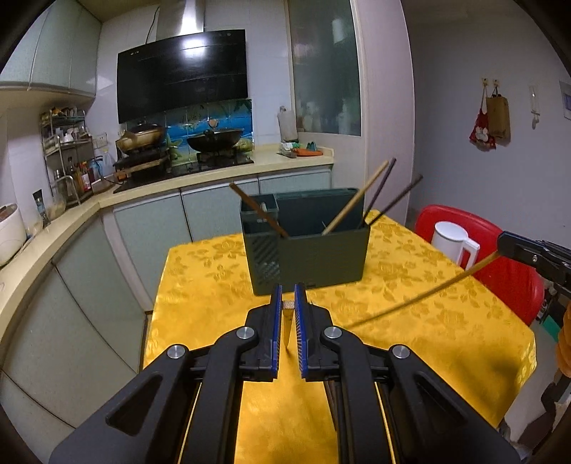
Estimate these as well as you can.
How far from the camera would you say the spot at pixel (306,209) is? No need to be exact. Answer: 14 in
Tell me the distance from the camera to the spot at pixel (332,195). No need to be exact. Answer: 14 in
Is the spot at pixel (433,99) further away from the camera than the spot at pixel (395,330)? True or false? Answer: true
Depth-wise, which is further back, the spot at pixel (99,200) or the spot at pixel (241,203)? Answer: the spot at pixel (99,200)
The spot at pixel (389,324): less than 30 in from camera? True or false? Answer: true
